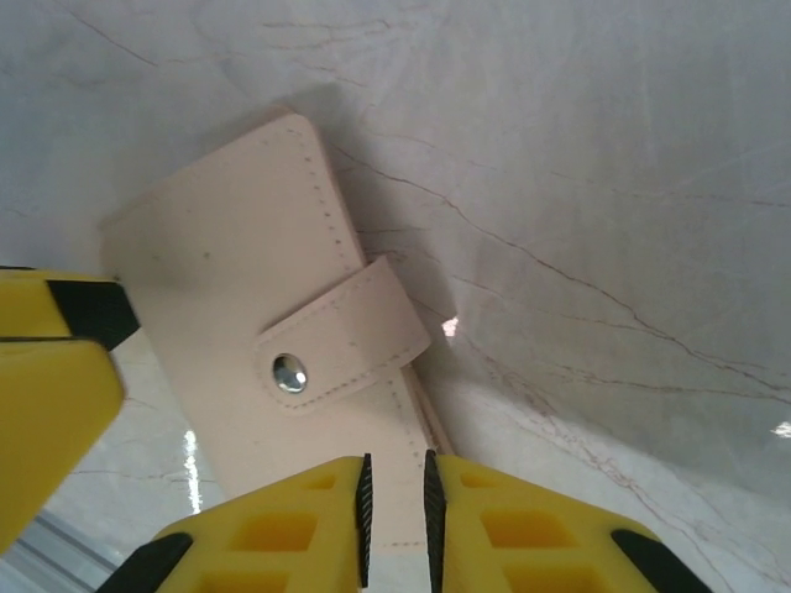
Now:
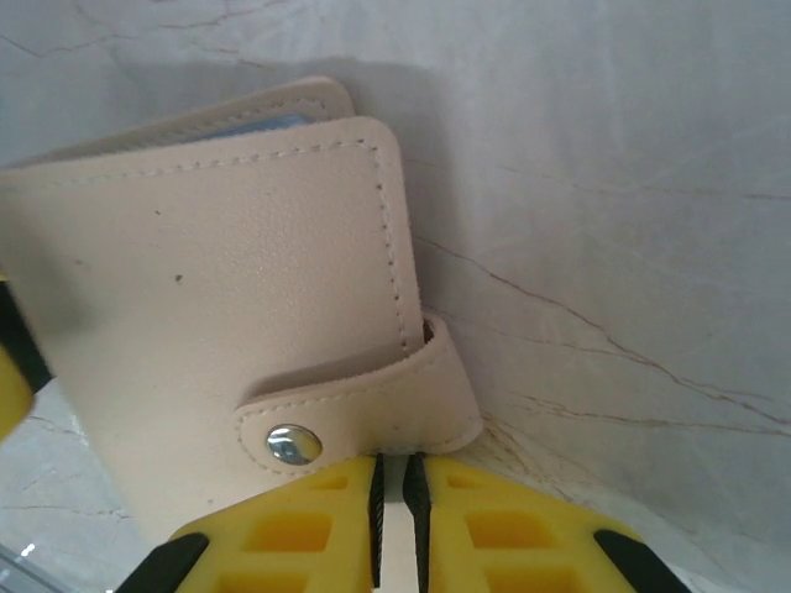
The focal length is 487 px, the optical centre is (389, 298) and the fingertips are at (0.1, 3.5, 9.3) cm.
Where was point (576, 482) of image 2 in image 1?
[601, 442]
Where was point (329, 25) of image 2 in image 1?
[417, 53]
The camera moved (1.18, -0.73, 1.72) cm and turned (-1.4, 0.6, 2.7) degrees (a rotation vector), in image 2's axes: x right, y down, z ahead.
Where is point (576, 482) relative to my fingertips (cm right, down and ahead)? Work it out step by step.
Same point in image 1: (601, 442)
Lens distortion: small
With the camera's turn undone = (601, 442) rotated by (1.4, -0.6, -2.7) degrees = (600, 419)
Shift in y = 419 - 482 = -63 px
Pixels from centre = 419 - 298 = 121 px
Depth = (focal length * move down - pixels from centre * move ahead) / shift = (487 * (-0.73) - 121 * 1.72) / (-63) = (-355.51 - 208.12) / (-63) = -563.63 / (-63) = 8.9 cm
Right of the camera = (x - centre x) * depth / focal length = (576 - 389) * 8.9 / 487 = 3.4 cm
Down from the camera = (y - centre y) * depth / focal length = (482 - 298) * 8.9 / 487 = 3.4 cm
From the fingertips = (right, down, depth) - fingertips = (3.4, 3.4, 8.9) - (0.1, 3.5, 9.3) = (3.3, -0.1, -0.4) cm
Between the fingers? maybe
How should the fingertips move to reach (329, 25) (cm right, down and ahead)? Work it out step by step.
Same point in image 1: (417, 53)
Lens distortion: small
With the camera's turn undone = (417, 53) rotated by (1.4, -0.6, -2.7) degrees = (400, 37)
Shift in x = 400 - 329 = 71 px
Pixels from centre = 400 - 389 = 11 px
Depth = (focal length * move right - pixels from centre * move ahead) / shift = (487 * 1.18 - 11 * 1.72) / 71 = (574.66 - 18.92) / 71 = 555.74 / 71 = 7.8 cm
Right of the camera = (x - centre x) * depth / focal length = (329 - 389) * 7.8 / 487 = -1.0 cm
Down from the camera = (y - centre y) * depth / focal length = (25 - 298) * 7.8 / 487 = -4.4 cm
From the fingertips = (right, down, depth) - fingertips = (-1.0, -4.4, 7.8) - (0.1, 3.5, 9.3) = (-1.1, -7.9, -1.5) cm
Between the fingers? no
